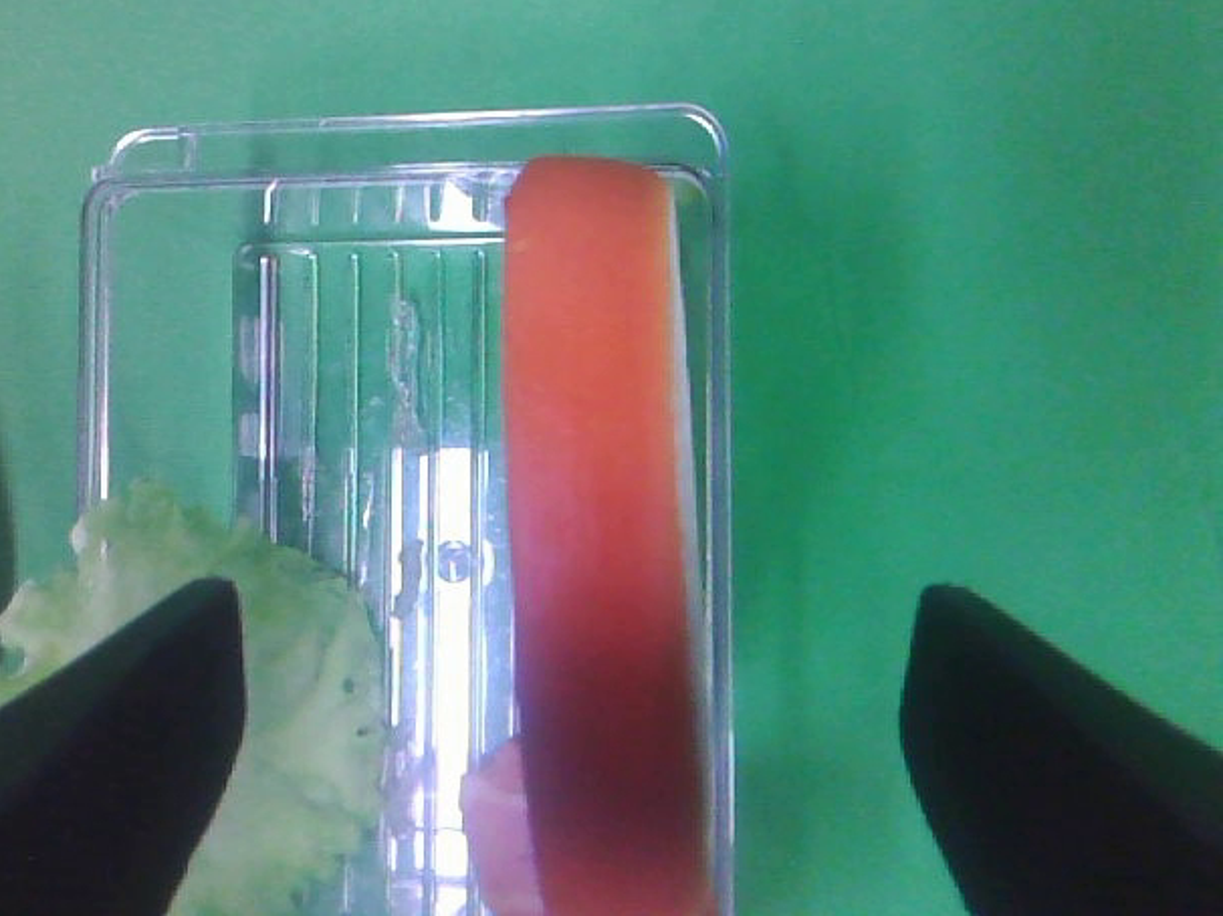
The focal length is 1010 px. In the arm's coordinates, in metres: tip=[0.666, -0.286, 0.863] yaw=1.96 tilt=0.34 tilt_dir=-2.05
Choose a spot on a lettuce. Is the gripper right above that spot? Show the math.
Lettuce: at (301, 799)
Where the gripper would land: (681, 471)
Error right in the picture: about -0.086 m
Error up in the picture: about -0.077 m
Picture right, in the arm's axes = (cos(yaw), sin(yaw)) = (cos(1.96), sin(1.96)) = (-0.379, 0.925)
Picture up, in the arm's axes = (-sin(yaw), cos(yaw)) = (-0.925, -0.379)
Move = error right * picture right + error up * picture up = -0.086 * (-0.379, 0.925) + (-0.077) * (-0.925, -0.379) = (0.104, -0.050) m
Target = tip + move = (0.666, -0.286) + (0.104, -0.050) = (0.770, -0.336) m
Length of the move = sqrt(0.104^2 + (-0.050)^2) = 0.115 m
Lined up (within 0.02 m)? 0.115 >= 0.02, so no
